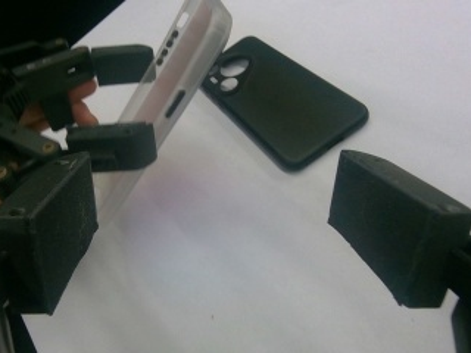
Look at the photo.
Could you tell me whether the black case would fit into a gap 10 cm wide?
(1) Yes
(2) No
(1)
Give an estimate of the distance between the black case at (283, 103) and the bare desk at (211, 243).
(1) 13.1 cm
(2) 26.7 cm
(1)
